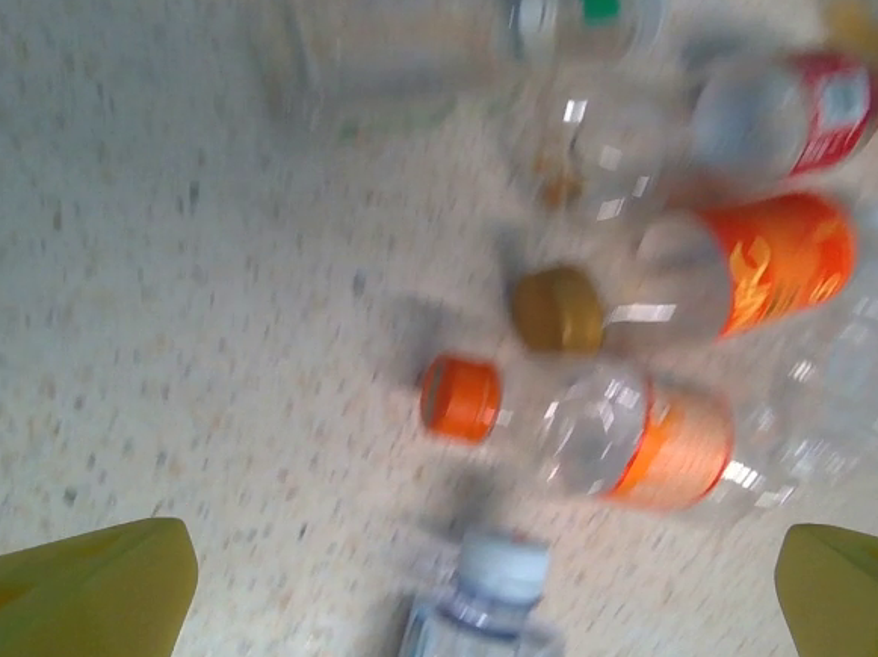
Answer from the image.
The nearer to the camera, of the white cap at <500, 564> and the orange-label bottle at <789, 245>, is the white cap.
A grasp on the white cap at <500, 564> requires a jaw opening of about 0.8 inches.
The length of the white cap at <500, 564> is about 1.2 inches.
Between the orange-label bottle at <789, 245> and the white cap at <500, 564>, the distance is 6.8 inches.
